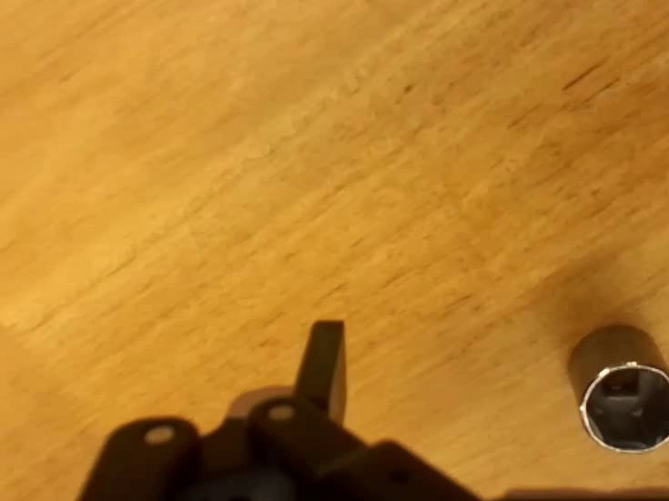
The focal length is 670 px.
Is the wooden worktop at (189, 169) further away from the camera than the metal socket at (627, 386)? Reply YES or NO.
YES

